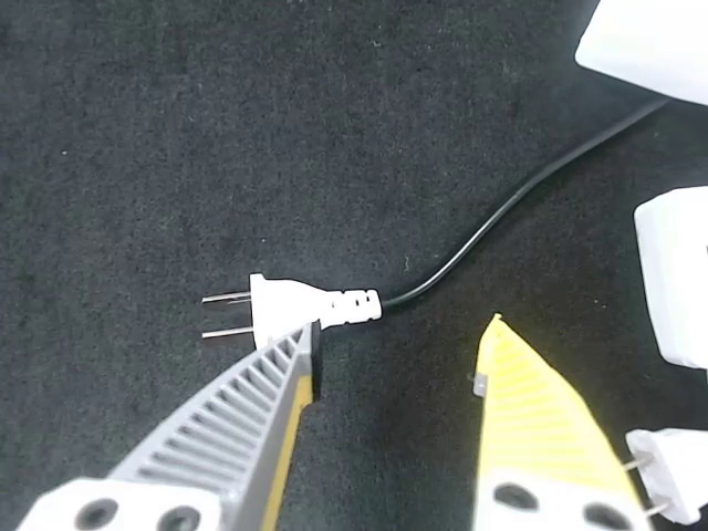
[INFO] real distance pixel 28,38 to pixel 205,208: 91 mm
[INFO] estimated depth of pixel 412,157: 164 mm
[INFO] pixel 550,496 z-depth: 76 mm
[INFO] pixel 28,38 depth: 178 mm
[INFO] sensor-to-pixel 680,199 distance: 140 mm
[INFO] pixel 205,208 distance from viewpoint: 166 mm
